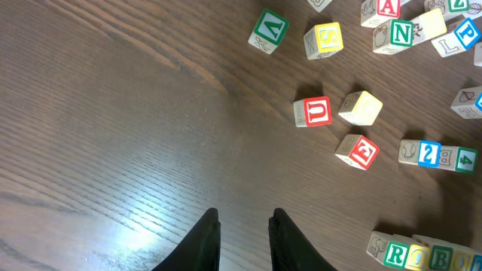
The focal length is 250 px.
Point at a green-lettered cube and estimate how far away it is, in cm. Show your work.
Pixel: (268, 33)
Edges: (256, 25), (283, 38)
Size in the image = √((283 - 256)² + (38 - 25)²) = 30 px
Physical size ≈ 3.1 cm
Depth = focal length × physical size / size in the image = 250 × 3.1 / 30 = 25.8 cm
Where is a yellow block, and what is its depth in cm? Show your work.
Pixel: (328, 30)
Edges: (327, 23), (331, 51)
Size in the image = √((331 - 327)² + (51 - 23)²) = 28 px
Physical size ≈ 3.0 cm
Depth = focal length × physical size / size in the image = 250 × 3.0 / 28 = 26.8 cm
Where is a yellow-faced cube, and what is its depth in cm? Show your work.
Pixel: (362, 105)
Edges: (346, 99), (376, 117)
Size in the image = √((376 - 346)² + (117 - 99)²) = 35 px
Physical size ≈ 3.8 cm
Depth = focal length × physical size / size in the image = 250 × 3.8 / 35 = 27.1 cm
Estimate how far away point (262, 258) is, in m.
0.291
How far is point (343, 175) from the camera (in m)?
0.305
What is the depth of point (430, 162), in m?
0.288
